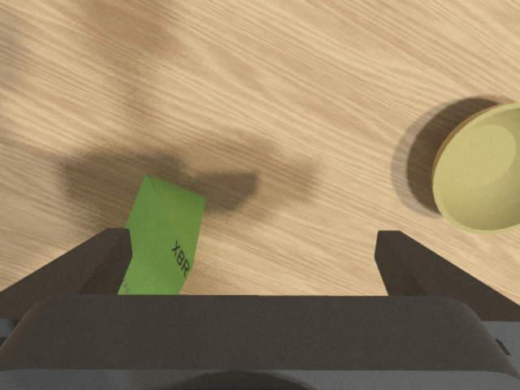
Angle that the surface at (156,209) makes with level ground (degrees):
61
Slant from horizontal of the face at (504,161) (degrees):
0
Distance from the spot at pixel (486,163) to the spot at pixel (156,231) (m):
0.205
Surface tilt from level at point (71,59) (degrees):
0
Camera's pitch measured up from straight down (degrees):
27
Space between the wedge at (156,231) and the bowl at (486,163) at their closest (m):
0.134
